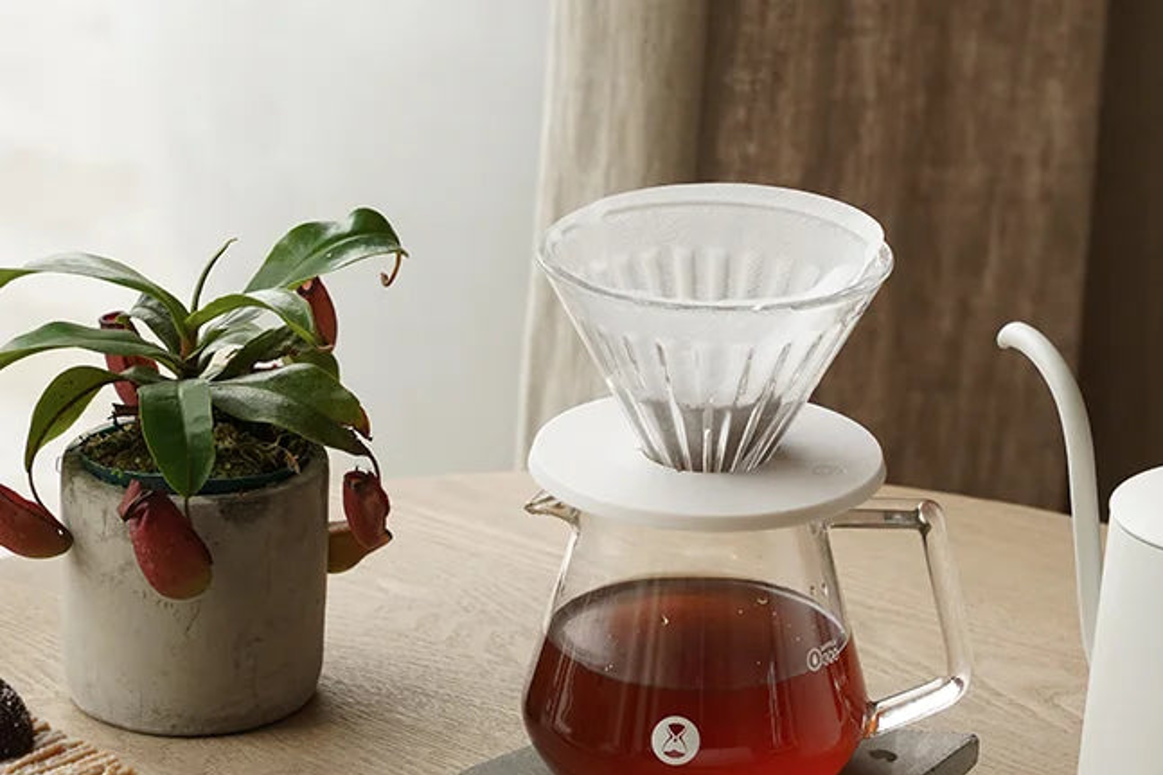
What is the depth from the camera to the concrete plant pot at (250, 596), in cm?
145.5
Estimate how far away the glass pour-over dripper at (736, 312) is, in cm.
137.5
